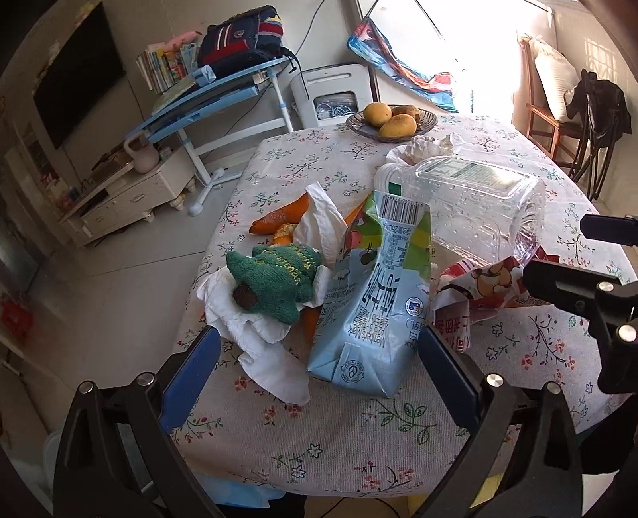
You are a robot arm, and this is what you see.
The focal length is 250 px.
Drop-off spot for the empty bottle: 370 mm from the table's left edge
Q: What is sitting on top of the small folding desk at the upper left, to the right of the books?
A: a dark backpack
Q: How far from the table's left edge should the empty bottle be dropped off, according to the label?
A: 370 mm
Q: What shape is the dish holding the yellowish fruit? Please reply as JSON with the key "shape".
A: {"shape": "round"}
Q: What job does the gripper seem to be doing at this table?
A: picking up or clearing table clutter
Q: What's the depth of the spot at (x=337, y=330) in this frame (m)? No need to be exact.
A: 0.11
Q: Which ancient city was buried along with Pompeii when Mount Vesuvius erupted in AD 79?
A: Herculaneum was also buried by the eruption of Mount Vesuvius.
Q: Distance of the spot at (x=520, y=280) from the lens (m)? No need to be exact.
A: 0.09
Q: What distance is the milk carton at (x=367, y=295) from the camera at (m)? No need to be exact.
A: 0.12
